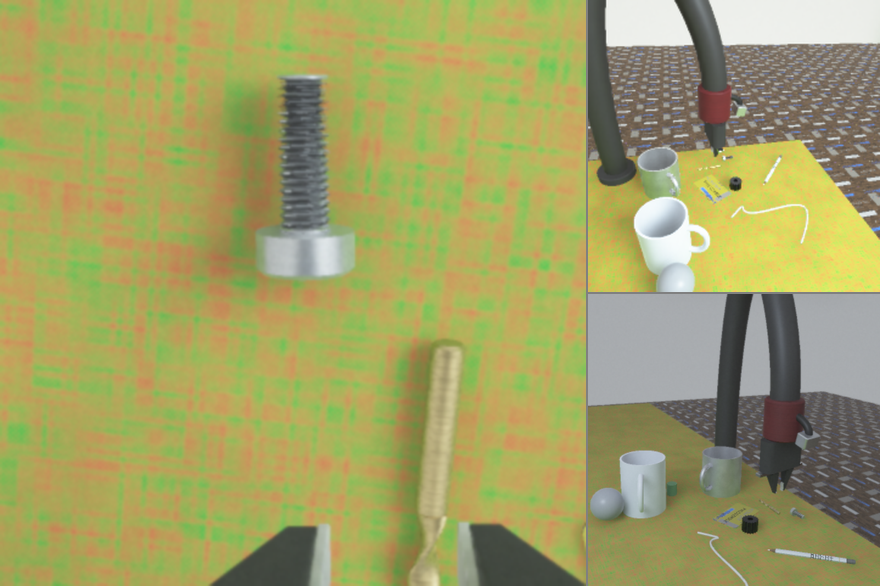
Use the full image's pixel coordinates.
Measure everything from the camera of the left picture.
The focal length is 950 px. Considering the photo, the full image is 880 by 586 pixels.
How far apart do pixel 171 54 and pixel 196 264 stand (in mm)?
34

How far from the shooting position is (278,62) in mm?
150

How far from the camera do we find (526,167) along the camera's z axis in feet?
0.488

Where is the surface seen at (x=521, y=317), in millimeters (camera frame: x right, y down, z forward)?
(38, 4, 154)

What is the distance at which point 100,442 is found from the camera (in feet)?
0.552

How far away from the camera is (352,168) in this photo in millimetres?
152

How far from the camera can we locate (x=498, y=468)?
161 mm

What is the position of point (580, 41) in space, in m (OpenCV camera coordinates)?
(0.044, -0.039, 0.144)

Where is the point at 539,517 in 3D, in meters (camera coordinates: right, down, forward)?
(0.043, 0.039, 0.162)

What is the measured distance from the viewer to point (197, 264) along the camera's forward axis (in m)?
0.159

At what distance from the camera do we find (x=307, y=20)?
148 millimetres

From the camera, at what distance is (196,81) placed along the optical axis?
152 millimetres

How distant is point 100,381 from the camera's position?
16.6 centimetres
